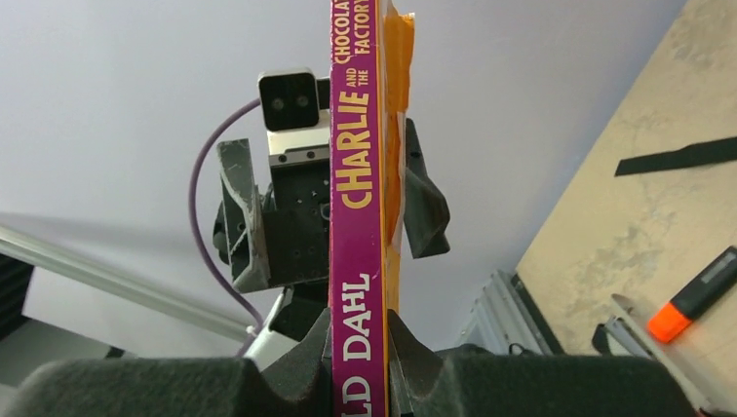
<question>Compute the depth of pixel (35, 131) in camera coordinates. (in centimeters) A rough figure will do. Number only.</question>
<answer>68</answer>
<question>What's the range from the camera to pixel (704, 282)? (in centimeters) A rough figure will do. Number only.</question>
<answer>38</answer>
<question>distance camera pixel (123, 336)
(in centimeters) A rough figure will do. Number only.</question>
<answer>92</answer>
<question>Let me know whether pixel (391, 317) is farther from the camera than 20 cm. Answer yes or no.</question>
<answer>No</answer>
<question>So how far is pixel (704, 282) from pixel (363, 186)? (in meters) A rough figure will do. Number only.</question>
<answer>0.42</answer>
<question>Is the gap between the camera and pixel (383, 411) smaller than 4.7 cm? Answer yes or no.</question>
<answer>No</answer>
